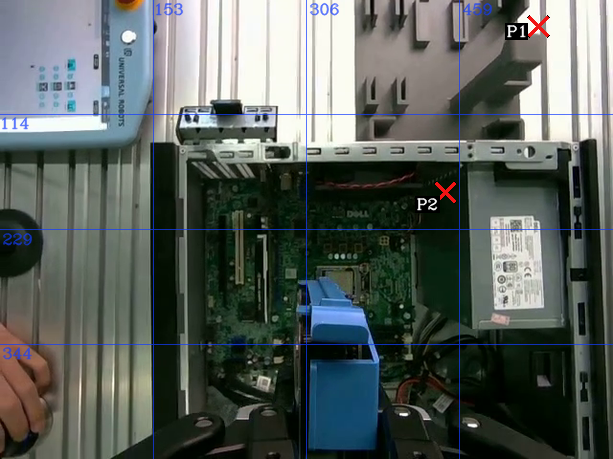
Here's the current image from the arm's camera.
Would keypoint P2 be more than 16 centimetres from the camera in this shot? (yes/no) yes
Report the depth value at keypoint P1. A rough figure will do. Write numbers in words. forty-nine centimetres
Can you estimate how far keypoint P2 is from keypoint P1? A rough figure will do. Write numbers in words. thirty-one centimetres
